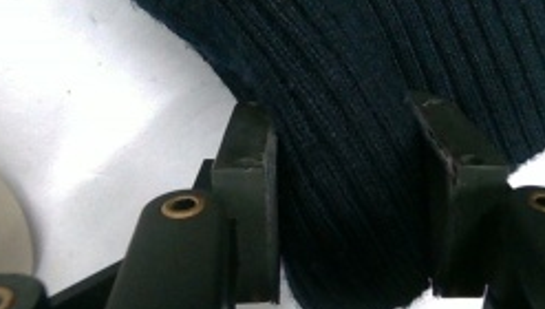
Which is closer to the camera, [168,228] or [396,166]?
[168,228]

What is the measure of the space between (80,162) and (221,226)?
2.51 inches

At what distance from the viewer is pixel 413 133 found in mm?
95

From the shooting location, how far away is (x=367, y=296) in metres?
0.101

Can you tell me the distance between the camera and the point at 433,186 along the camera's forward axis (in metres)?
0.088

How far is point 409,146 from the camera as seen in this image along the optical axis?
0.095 metres

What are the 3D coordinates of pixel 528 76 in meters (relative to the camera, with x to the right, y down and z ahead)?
(0.058, -0.018, 0.103)

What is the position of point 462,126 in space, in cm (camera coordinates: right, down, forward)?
(3.6, -0.5, 8.8)

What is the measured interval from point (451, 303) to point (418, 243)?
1.86 inches

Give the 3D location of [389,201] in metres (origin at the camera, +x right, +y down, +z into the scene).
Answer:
(0.024, 0.010, 0.095)

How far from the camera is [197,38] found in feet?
0.316

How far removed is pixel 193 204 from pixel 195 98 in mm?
46

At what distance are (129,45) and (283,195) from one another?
54 millimetres

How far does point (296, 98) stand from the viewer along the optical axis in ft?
0.307

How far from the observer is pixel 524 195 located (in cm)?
7.4

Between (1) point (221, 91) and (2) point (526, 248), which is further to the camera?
(1) point (221, 91)

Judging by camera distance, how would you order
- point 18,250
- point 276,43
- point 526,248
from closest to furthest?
point 526,248, point 276,43, point 18,250

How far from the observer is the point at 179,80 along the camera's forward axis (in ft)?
0.389

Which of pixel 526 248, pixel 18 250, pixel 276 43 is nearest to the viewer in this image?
pixel 526 248

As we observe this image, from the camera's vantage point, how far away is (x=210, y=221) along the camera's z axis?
0.240ft

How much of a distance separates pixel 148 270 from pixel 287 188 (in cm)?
3.8

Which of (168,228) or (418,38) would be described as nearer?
(168,228)
